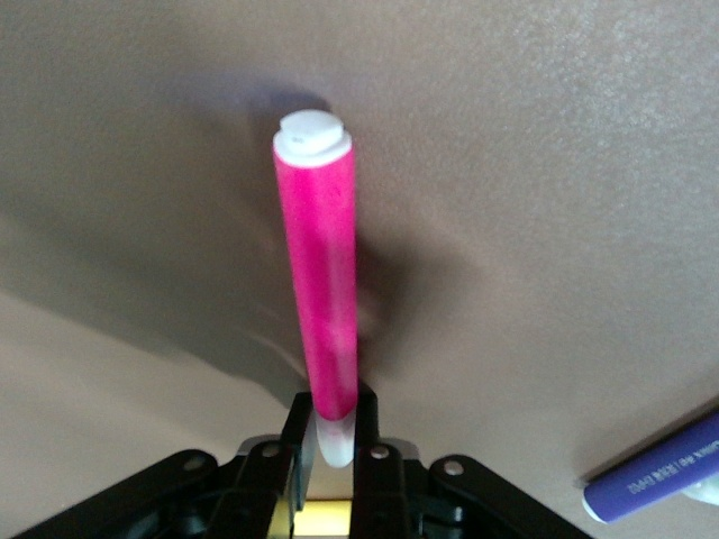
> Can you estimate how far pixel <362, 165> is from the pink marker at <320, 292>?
It comes to 3 centimetres.
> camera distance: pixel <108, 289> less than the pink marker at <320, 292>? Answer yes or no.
no
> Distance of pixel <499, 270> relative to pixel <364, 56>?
Roughly 6 centimetres.
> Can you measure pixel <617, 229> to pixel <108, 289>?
Around 14 centimetres, point to point.
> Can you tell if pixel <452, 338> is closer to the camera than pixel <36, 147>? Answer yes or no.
no
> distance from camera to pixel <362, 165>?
It's 9 centimetres away.
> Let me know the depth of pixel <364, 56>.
Depth: 8 centimetres.
